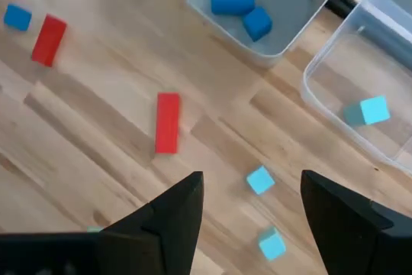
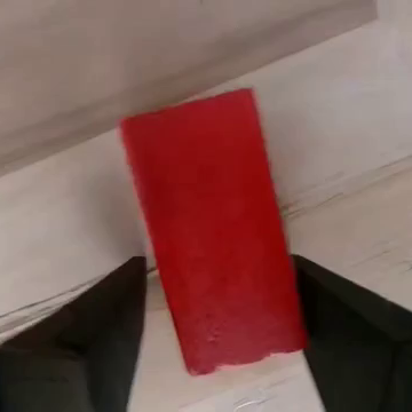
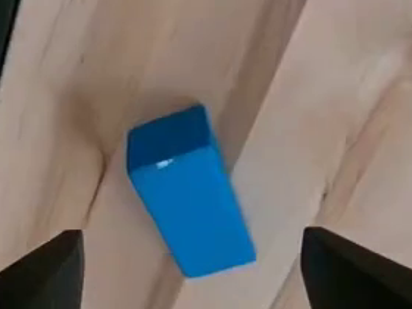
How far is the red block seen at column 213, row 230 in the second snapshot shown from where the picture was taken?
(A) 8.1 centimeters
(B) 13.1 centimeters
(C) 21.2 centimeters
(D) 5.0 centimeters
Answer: (A) 8.1 centimeters
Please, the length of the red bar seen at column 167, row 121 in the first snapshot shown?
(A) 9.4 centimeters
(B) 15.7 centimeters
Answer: (A) 9.4 centimeters
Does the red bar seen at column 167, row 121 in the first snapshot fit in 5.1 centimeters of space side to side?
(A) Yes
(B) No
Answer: (A) Yes
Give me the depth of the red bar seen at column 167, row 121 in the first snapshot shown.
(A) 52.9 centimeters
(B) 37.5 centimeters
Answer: (B) 37.5 centimeters
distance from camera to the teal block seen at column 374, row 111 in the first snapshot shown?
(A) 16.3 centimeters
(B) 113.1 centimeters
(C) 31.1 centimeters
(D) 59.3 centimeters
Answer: (C) 31.1 centimeters
